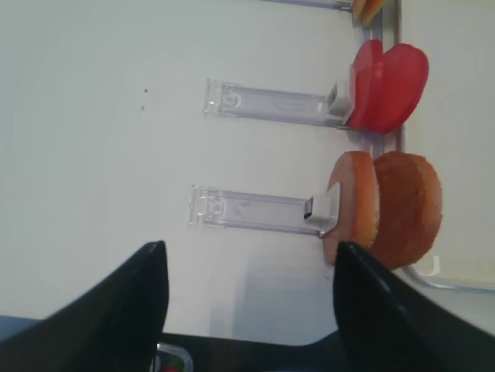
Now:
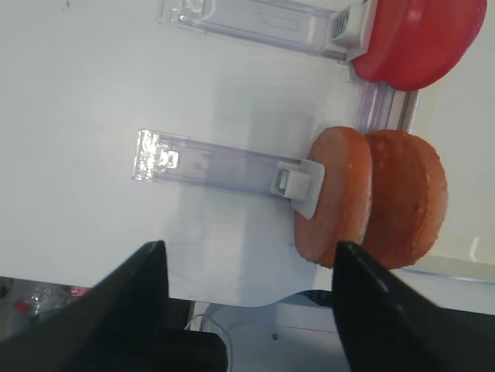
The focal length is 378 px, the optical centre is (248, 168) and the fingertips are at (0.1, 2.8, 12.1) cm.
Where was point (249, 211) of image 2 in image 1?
[284, 247]
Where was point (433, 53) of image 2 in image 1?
[400, 96]
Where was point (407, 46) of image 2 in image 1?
[380, 95]
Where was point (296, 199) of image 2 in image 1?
[322, 218]
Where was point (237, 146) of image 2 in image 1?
[268, 194]
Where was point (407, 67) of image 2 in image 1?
[384, 111]
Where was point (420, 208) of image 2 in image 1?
[420, 192]
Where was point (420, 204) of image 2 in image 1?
[419, 189]
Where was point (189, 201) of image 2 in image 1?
[233, 242]
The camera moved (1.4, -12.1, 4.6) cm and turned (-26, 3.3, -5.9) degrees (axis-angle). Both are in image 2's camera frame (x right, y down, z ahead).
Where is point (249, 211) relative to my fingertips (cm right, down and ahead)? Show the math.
Same point in image 1: (284, 247)
Lens distortion: small
With the camera's turn undone = (284, 247) rotated by (26, -3.3, 5.9) degrees = (263, 75)
Parallax in y = 75 - 211 = -136 px
Pixels from centre = 75 - 168 = -93 px
Depth = (focal length · move down - pixels from centre · move ahead) / parallax = (378 · (-12.1) - (-93) · 4.6) / (-136) = (-4573.8 - (-427.8)) / (-136) = -4146 / (-136) = 30.5 cm
Right of the camera = (x - centre x) · depth / focal length = (249 - 248) · 30.5 / 378 = 0.1 cm
Down from the camera = (y - centre y) · depth / focal length = (211 - 168) · 30.5 / 378 = 3.5 cm
From the fingertips = (right, down, depth) - fingertips = (0.1, 3.5, 30.5) - (0.1, 2.8, 12.1) = (0.0, 0.7, 18.4) cm
If I closed now, would that point be between the fingertips? no
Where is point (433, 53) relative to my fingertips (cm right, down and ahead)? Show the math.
Same point in image 1: (400, 96)
Lens distortion: small
With the camera's turn undone = (400, 96) rotated by (26, -3.3, 5.9) degrees = (421, -89)
Parallax in y = -89 - 53 = -142 px
Pixels from centre = -89 - 168 = -257 px
Depth = (focal length · move down - pixels from centre · move ahead) / parallax = (378 · (-12.1) - (-257) · 4.6) / (-142) = (-4573.8 - (-1182.2)) / (-142) = -3391.6 / (-142) = 23.9 cm
Right of the camera = (x - centre x) · depth / focal length = (433 - 248) · 23.9 / 378 = 11.7 cm
Down from the camera = (y - centre y) · depth / focal length = (53 - 168) · 23.9 / 378 = -7.3 cm
From the fingertips = (right, down, depth) - fingertips = (11.7, -7.3, 23.9) - (0.1, 2.8, 12.1) = (11.6, -10.1, 11.8) cm
If I closed now, would that point be between the fingertips? no
